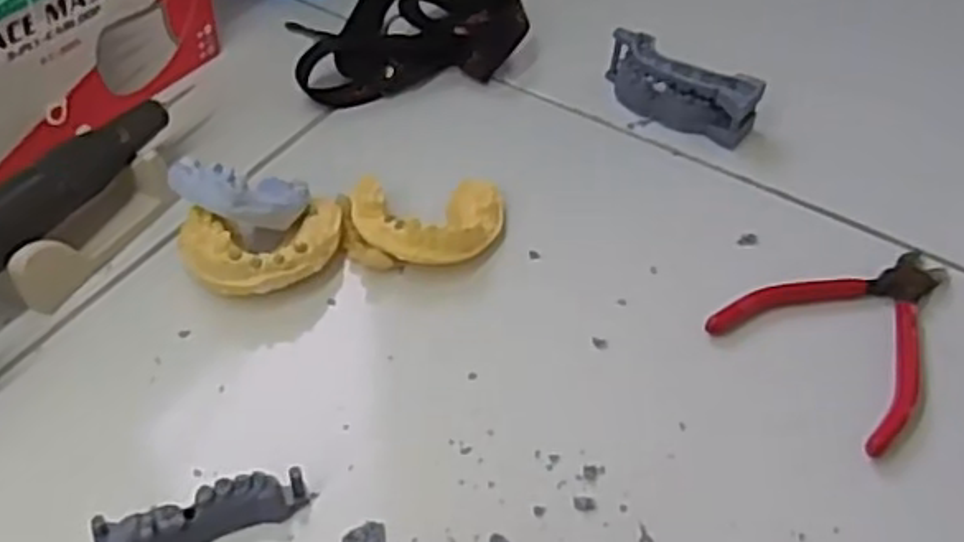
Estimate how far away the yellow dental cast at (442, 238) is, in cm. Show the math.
Edge pixels: (347, 219), (506, 222)
Real size across the line of sight ≈ 7.5 cm
Size in pixels = √((506 - 347)² + (222 - 219)²) = 159 px
Focal length ≈ 950 px
Distance from the camera = focal length · real size / size in pixels = 950 · 7.5 / 159 = 44.8 cm
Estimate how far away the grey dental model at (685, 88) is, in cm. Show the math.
Edge pixels: (609, 62), (754, 121)
Real size across the line of sight ≈ 8.7 cm
Size in pixels = √((754 - 609)² + (121 - 62)²) = 157 px
Distance from the camera = focal length · real size / size in pixels = 950 · 8.7 / 157 = 52.6 cm
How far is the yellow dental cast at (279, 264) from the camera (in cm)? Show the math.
Edge pixels: (177, 245), (346, 230)
Real size across the line of sight ≈ 7.6 cm
Size in pixels = √((346 - 177)² + (245 - 230)²) = 170 px
Distance from the camera = focal length · real size / size in pixels = 950 · 7.6 / 170 = 42.5 cm
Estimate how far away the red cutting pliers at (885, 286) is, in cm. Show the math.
Edge pixels: (727, 303), (902, 438)
Real size across the line of sight ≈ 10.0 cm
Size in pixels = √((902 - 727)² + (438 - 303)²) = 221 px
Distance from the camera = focal length · real size / size in pixels = 950 · 10.0 / 221 = 43.0 cm
